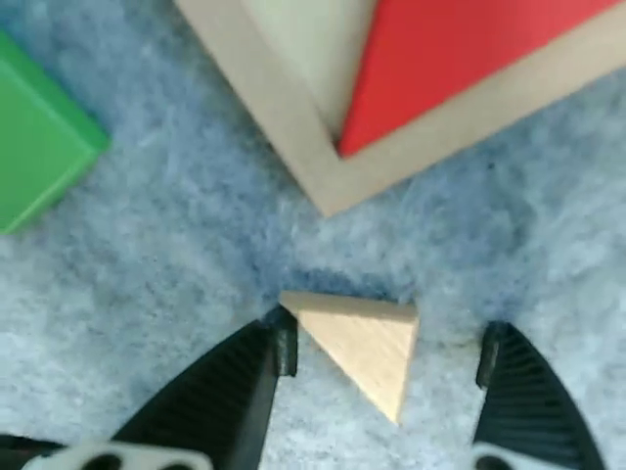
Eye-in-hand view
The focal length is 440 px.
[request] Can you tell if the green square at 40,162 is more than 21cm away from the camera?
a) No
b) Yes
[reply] a
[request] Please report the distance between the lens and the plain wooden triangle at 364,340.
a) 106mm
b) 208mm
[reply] a
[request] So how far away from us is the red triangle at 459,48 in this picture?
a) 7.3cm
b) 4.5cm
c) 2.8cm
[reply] a
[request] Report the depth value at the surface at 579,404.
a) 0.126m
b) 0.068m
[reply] a
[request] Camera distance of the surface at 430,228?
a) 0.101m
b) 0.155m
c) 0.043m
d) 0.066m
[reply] a
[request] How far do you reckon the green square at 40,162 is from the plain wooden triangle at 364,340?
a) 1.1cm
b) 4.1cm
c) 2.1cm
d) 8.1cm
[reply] d
